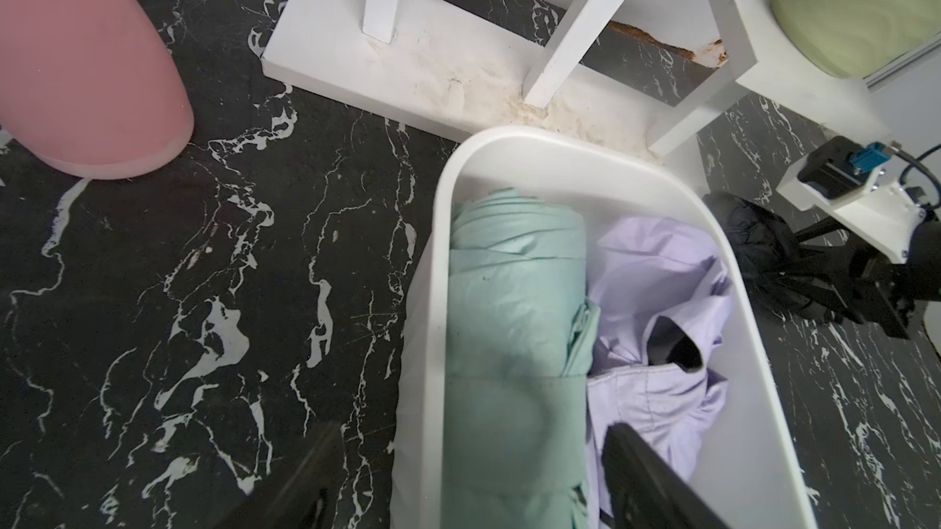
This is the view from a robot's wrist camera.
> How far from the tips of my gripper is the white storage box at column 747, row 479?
About 14.5 centimetres.
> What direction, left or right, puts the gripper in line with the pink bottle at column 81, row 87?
Left.
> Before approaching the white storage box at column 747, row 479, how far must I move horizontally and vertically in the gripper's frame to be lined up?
Right 12.1 centimetres and down 7.3 centimetres.
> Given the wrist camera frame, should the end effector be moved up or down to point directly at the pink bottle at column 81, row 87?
Up.
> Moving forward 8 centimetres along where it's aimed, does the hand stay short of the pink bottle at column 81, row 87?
Yes.
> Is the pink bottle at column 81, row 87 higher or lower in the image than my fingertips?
Higher.
